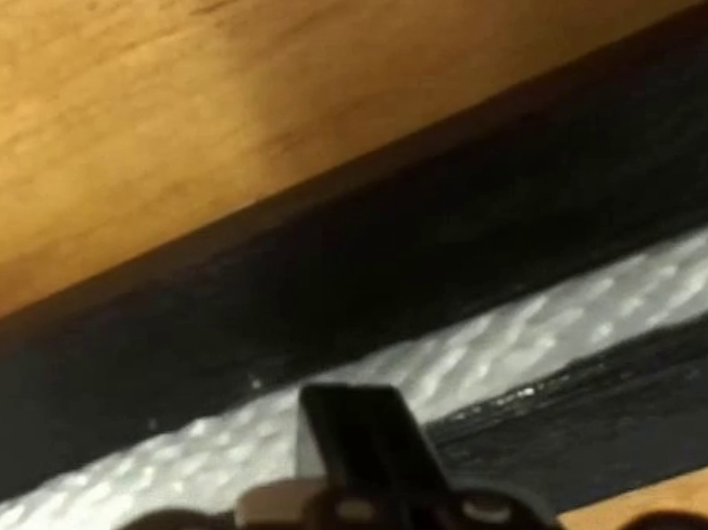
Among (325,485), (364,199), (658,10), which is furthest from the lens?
(658,10)

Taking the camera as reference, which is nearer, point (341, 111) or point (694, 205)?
point (694, 205)

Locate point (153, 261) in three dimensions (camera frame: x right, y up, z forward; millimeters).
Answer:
(-33, 1, 184)

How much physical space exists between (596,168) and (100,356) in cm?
8.0

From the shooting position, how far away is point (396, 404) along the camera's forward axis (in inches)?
6.33

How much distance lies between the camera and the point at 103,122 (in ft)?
0.736

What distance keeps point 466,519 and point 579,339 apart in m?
0.061

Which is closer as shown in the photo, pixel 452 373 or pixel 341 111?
pixel 452 373

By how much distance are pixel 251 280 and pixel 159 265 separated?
16 mm

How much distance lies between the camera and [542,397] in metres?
0.187

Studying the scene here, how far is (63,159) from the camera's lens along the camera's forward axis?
0.227m

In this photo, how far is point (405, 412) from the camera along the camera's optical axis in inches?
6.26

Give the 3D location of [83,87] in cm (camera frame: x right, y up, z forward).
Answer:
(-5.3, 3.5, 22.2)

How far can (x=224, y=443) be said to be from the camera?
0.618ft

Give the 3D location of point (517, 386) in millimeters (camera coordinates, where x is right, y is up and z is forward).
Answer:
(25, -19, 186)

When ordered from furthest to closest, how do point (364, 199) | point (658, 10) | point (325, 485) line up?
point (658, 10) > point (364, 199) > point (325, 485)

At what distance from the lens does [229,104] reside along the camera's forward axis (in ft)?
0.735

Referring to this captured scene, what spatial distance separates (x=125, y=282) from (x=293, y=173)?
0.193 feet

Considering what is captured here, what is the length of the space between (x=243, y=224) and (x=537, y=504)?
66 mm

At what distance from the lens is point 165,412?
0.611 feet

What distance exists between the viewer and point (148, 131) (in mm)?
226

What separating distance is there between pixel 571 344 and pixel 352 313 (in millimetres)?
34
